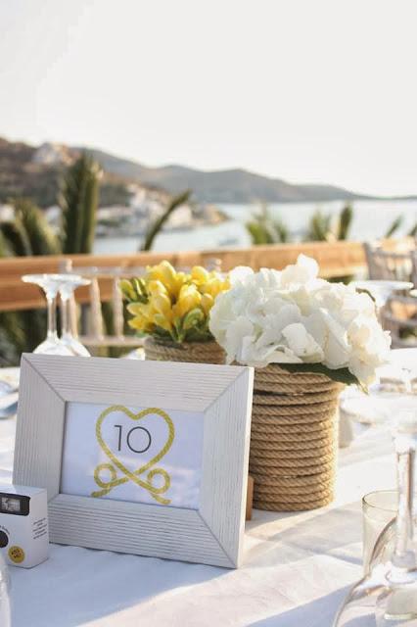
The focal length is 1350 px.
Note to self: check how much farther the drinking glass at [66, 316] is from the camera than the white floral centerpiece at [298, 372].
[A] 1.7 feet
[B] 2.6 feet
A
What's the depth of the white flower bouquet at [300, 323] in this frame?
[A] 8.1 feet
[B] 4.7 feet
B
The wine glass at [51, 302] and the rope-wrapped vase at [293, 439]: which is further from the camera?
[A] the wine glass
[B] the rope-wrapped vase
A
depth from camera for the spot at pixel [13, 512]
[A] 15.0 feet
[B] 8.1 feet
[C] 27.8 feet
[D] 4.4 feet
D
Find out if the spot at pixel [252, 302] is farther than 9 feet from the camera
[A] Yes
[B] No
B
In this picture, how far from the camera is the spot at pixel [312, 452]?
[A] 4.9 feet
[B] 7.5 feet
A
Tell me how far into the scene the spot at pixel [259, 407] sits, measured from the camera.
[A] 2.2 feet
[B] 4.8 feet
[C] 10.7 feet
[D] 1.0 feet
B
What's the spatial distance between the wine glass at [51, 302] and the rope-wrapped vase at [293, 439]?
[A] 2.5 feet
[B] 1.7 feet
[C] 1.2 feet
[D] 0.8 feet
B
